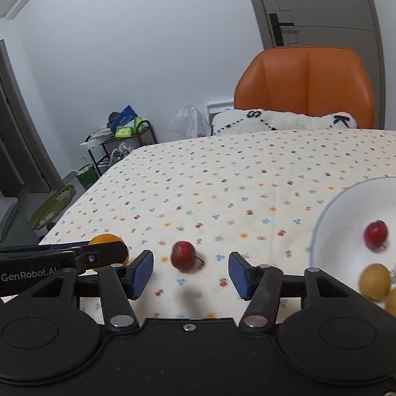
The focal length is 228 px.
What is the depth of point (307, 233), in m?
0.20
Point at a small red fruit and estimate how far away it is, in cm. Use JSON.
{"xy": [183, 255], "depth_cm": 19.5}
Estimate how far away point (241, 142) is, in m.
0.40
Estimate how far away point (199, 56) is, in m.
1.40
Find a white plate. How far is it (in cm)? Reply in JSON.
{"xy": [344, 207], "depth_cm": 16.4}
